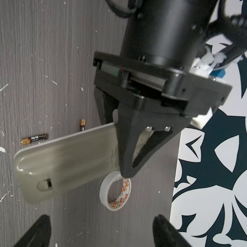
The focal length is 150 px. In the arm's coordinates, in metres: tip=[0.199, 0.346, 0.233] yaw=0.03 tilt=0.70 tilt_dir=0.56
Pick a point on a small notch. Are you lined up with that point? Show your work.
Small notch: pixel (45, 184)
Spot straight below the gripper: (68, 192)
Gap right in the picture ≈ -0.020 m
Gap up in the picture ≈ 0.012 m
Picture right, in the arm's axes = (cos(yaw), sin(yaw)) = (cos(0.03), sin(0.03)) = (1.000, 0.030)
Picture up, in the arm's axes = (-sin(yaw), cos(yaw)) = (-0.030, 1.000)
Move = gap right × picture right + gap up × picture up = -0.020 × (1.000, 0.030) + 0.012 × (-0.030, 1.000) = (-0.020, 0.011) m
New position = tip + move = (0.199, 0.346) + (-0.020, 0.011) = (0.179, 0.357) m
Length of the move = √((-0.020)² + 0.011²) = 0.023 m
Lined up (within 0.02 m)? 0.023 ≥ 0.02, so no
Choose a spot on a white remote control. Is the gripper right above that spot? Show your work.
White remote control: pixel (66, 161)
Spot straight below the gripper: (68, 192)
Gap right in the picture ≈ -0.004 m
Gap up in the picture ≈ 0.028 m
Picture right, in the arm's axes = (cos(yaw), sin(yaw)) = (cos(0.03), sin(0.03)) = (1.000, 0.030)
Picture up, in the arm's axes = (-sin(yaw), cos(yaw)) = (-0.030, 1.000)
Move = gap right × picture right + gap up × picture up = -0.004 × (1.000, 0.030) + 0.028 × (-0.030, 1.000) = (-0.005, 0.028) m
New position = tip + move = (0.199, 0.346) + (-0.005, 0.028) = (0.194, 0.374) m
Length of the move = √((-0.005)² + 0.028²) = 0.028 m
Lined up (within 0.02 m)? 0.028 ≥ 0.02, so no
